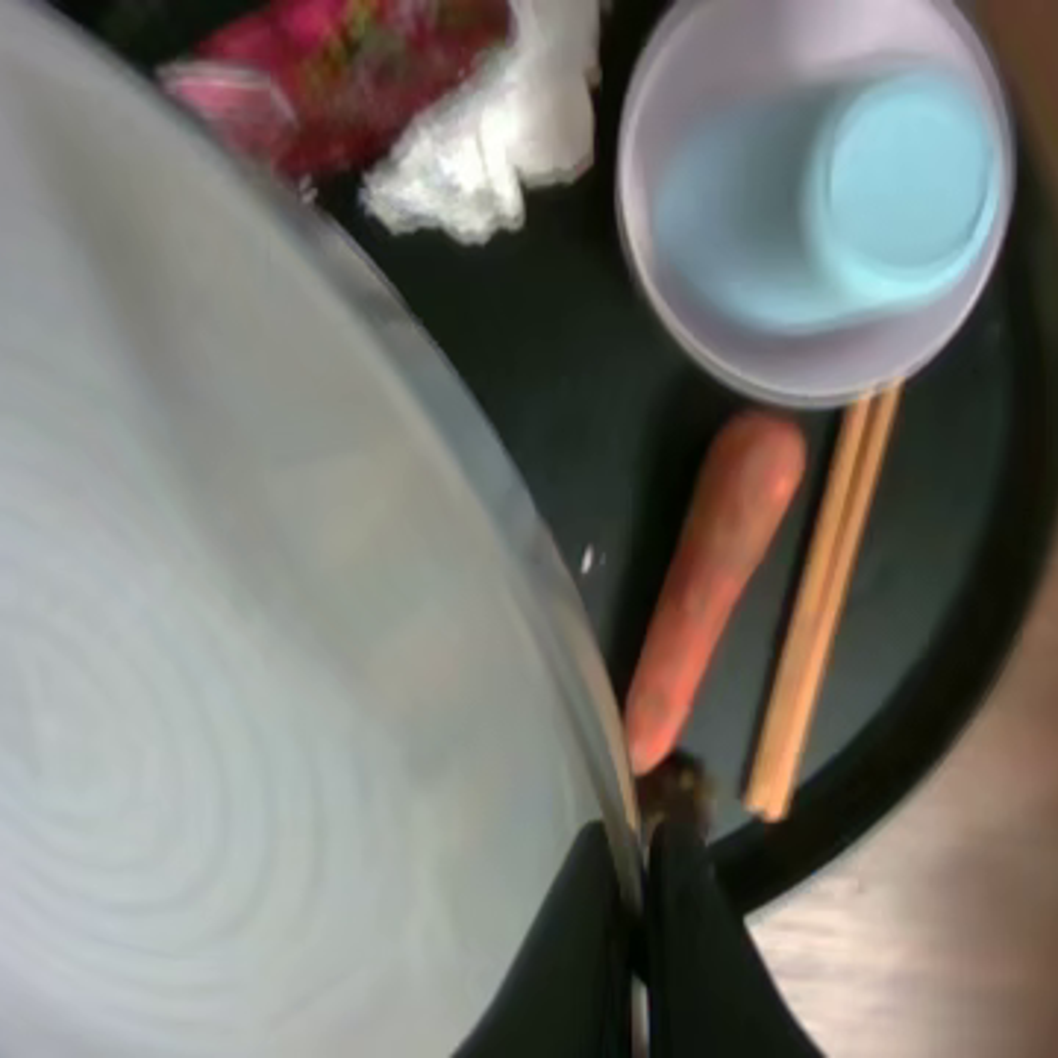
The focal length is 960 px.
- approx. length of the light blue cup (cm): 9.2
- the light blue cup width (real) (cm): 6.0
